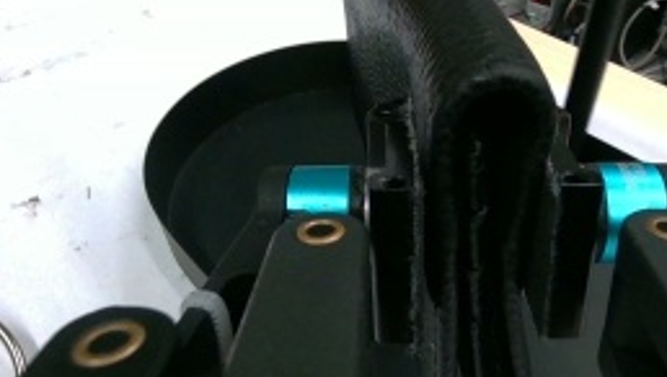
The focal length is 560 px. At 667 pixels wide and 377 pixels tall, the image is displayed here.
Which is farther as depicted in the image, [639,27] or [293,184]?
[639,27]

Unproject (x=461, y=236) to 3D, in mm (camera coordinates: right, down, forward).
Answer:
(20, 7, 84)

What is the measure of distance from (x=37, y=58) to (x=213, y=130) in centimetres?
14.6

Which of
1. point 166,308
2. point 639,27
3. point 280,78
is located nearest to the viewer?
point 166,308

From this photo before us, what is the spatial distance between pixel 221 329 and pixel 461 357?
0.139 ft

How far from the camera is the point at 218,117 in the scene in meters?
0.286

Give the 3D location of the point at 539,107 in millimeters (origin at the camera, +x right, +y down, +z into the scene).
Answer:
(29, -12, 76)

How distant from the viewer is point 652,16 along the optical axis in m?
1.349

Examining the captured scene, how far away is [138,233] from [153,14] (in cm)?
20.1

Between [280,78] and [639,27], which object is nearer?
[280,78]

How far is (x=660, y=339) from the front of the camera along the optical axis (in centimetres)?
6.0

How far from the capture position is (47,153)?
293 mm

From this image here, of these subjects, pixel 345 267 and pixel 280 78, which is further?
pixel 280 78

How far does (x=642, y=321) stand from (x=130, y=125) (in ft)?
0.922

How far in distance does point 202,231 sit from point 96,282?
43 millimetres

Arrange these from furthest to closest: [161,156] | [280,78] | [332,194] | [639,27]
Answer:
[639,27] → [280,78] → [161,156] → [332,194]

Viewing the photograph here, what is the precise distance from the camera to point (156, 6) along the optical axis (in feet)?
1.316

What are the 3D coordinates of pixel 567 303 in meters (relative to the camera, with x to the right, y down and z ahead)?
(0.036, 0.018, 0.083)

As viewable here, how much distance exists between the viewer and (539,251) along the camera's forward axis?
84 mm

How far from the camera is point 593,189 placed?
0.252ft

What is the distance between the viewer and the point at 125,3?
40.5cm

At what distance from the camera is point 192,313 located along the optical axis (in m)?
0.070

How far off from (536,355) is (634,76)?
231mm
